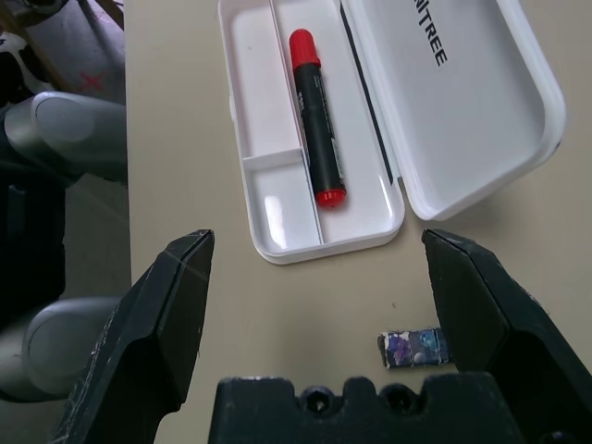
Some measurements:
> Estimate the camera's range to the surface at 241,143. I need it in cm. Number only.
23.2
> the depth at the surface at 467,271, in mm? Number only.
93
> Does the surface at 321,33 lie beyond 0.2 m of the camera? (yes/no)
yes
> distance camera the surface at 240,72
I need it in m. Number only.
0.254
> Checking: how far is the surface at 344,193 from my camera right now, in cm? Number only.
20.8
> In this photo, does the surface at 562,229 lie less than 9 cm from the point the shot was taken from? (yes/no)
no
